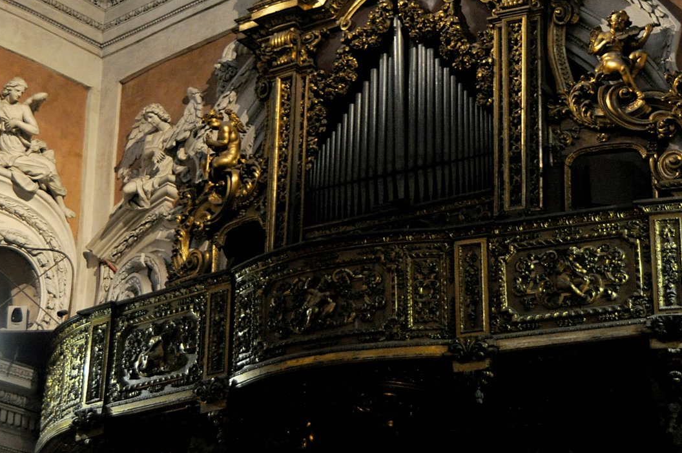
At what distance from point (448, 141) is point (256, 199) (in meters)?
2.06

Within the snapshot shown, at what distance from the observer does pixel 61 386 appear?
14.2m

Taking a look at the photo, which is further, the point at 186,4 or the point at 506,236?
the point at 186,4

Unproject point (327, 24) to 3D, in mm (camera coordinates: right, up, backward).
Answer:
(-132, 1914, -14868)

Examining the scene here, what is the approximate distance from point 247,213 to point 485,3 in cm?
292

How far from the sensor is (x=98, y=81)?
1755 centimetres

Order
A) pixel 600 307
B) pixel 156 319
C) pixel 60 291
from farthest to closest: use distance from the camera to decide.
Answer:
pixel 60 291, pixel 156 319, pixel 600 307

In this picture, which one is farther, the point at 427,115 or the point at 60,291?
the point at 60,291

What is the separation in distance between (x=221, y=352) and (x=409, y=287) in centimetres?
184

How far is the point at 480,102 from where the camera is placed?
44.4ft

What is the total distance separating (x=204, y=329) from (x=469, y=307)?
250 cm

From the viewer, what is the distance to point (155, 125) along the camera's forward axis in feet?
54.0

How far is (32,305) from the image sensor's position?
16094 millimetres

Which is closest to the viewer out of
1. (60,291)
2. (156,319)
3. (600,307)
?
(600,307)

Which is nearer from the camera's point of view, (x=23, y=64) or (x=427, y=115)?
(x=427, y=115)

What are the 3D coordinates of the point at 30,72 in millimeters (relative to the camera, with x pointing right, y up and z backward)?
(-3336, 1655, -16958)

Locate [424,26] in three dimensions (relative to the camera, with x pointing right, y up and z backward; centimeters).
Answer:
(76, 181, -1414)

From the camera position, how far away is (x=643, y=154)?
12.7 m

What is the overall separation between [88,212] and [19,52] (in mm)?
1886

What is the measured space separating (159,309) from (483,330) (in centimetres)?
326

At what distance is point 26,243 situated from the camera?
1613 centimetres

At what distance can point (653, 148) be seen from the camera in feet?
41.5

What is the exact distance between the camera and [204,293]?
13157 mm
